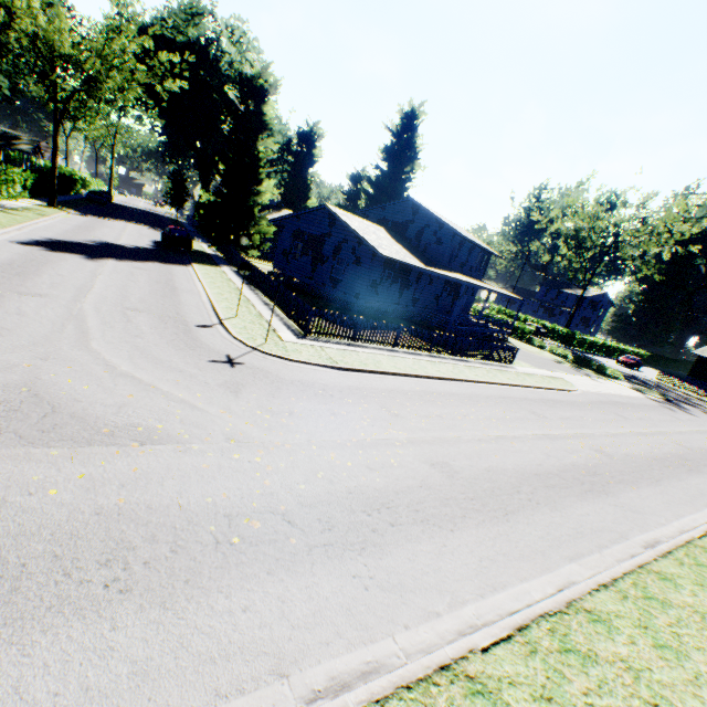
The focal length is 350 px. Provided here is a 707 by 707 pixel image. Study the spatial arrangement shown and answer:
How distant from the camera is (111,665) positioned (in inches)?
128

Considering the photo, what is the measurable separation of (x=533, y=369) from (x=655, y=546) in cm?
1766

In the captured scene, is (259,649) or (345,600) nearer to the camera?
(259,649)

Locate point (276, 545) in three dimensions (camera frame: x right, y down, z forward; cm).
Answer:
(-108, 270, 498)

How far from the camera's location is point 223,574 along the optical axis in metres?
4.35

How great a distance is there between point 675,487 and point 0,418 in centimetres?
1753

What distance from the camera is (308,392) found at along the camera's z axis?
10.1m

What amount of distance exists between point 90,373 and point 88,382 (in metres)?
0.43

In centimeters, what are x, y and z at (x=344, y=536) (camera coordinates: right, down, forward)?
(-15, 284, 549)

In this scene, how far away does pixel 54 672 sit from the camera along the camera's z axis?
3.09 meters

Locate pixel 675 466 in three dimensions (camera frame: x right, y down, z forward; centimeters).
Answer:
(1236, 435, 1357)

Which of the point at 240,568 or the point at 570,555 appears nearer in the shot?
the point at 240,568

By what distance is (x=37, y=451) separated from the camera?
5.30 metres

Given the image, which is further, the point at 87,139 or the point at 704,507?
the point at 87,139

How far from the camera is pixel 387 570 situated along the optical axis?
512 centimetres

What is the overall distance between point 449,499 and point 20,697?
6359mm

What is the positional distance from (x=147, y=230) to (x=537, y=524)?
4158 centimetres

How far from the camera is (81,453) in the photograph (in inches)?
217

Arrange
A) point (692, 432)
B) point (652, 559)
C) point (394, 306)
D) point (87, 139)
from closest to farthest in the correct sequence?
1. point (652, 559)
2. point (692, 432)
3. point (394, 306)
4. point (87, 139)

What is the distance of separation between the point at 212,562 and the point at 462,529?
4.30 metres

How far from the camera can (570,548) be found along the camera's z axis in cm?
688

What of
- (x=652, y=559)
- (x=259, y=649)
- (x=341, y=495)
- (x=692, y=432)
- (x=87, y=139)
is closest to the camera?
(x=259, y=649)

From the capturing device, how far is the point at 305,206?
5947cm
